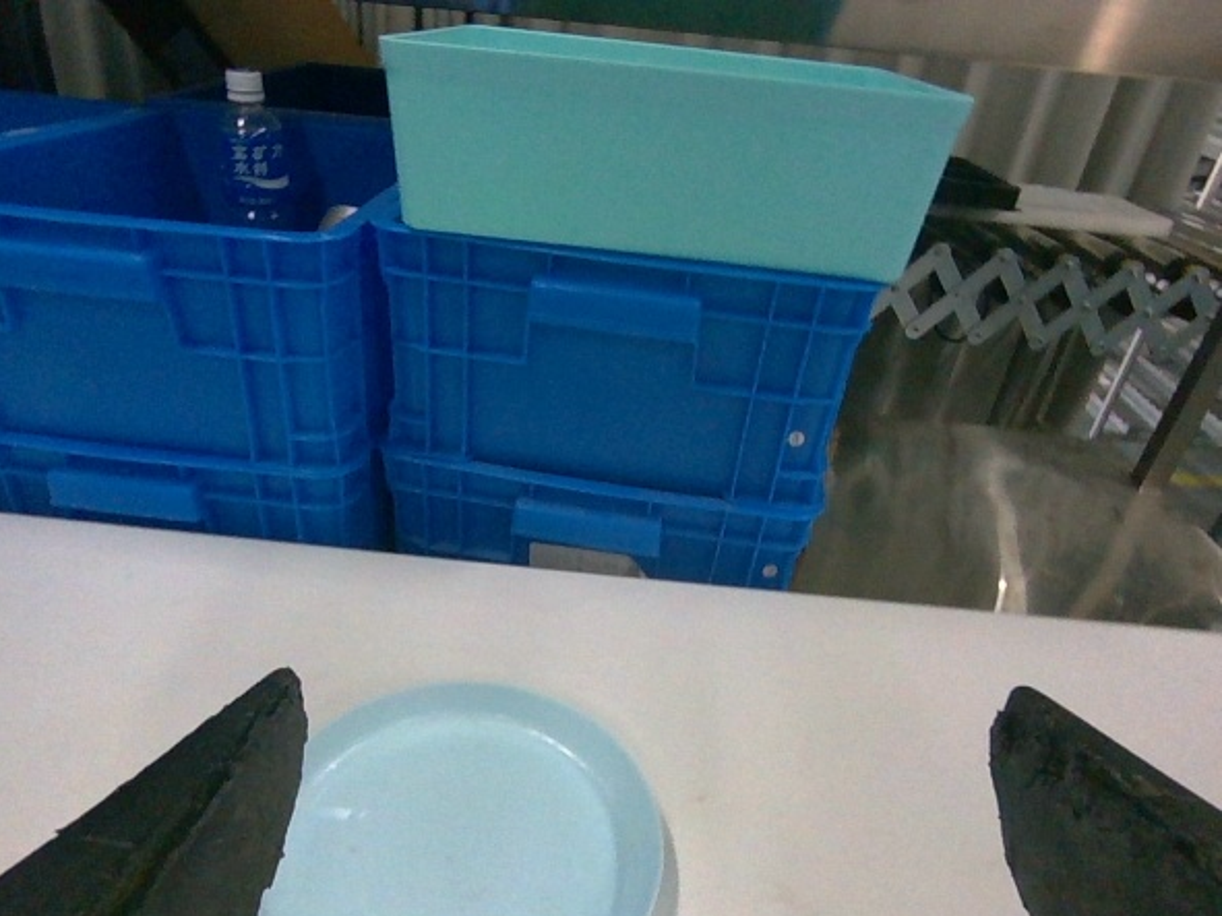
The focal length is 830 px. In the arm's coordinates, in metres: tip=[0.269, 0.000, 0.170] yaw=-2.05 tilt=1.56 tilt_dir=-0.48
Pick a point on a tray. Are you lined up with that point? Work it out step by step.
Tray: at (468, 838)
Going straight down, the gripper lands: below the picture
Error right in the picture ~ -0.043 m
Error up in the picture ~ 0.177 m
Picture right, in the arm's axes = (cos(yaw), sin(yaw)) = (cos(-2.05), sin(-2.05)) = (-0.461, -0.887)
Picture up, in the arm's axes = (-sin(yaw), cos(yaw)) = (0.887, -0.461)
Move = error right * picture right + error up * picture up = -0.043 * (-0.461, -0.887) + 0.177 * (0.887, -0.461) = (0.177, -0.043) m
New position = tip + move = (0.269, 0.000) + (0.177, -0.043) = (0.446, -0.043) m
Distance to move = sqrt(0.177**2 + (-0.043)**2) = 0.182 m
Lined up (within 0.02 m)? 0.182 >= 0.02, so no
